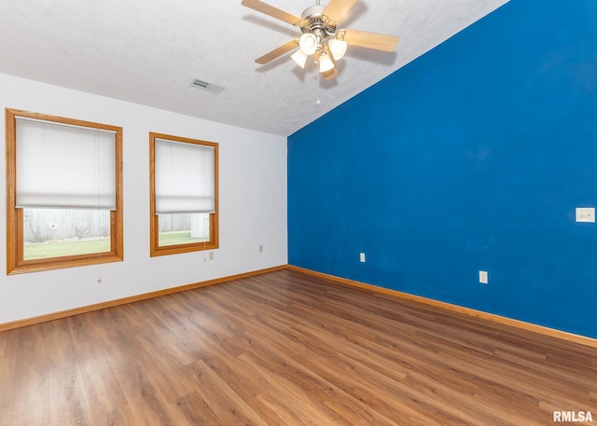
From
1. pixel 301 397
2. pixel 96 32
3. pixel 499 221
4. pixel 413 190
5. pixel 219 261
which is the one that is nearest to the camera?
pixel 301 397

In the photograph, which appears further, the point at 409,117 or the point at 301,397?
the point at 409,117

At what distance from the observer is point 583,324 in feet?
8.03

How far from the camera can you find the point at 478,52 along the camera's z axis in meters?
3.02

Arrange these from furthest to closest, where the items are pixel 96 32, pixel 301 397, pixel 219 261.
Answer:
pixel 219 261
pixel 96 32
pixel 301 397

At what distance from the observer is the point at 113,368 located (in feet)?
6.84

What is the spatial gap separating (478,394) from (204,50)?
12.4 ft

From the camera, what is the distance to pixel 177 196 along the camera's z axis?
4027mm

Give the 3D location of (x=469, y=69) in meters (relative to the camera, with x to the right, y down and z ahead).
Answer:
(1.97, -1.65, 3.08)

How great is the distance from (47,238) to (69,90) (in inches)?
67.9

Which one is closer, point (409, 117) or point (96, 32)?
point (96, 32)

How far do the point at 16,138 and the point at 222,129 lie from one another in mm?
2424

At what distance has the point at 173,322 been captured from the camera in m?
2.88

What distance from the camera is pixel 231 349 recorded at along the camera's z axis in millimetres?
2350

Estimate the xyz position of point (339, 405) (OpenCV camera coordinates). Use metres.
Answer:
(0.26, 1.22, 1.70)

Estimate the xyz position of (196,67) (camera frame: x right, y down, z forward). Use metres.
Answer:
(-1.16, -1.66, 3.05)

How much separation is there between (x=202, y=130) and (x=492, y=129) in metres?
3.85

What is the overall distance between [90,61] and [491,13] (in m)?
4.27

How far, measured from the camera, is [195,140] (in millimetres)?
4113

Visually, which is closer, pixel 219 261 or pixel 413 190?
pixel 413 190

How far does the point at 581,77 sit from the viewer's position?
2.45 m

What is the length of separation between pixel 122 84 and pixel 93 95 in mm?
441

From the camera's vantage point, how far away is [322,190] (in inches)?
185
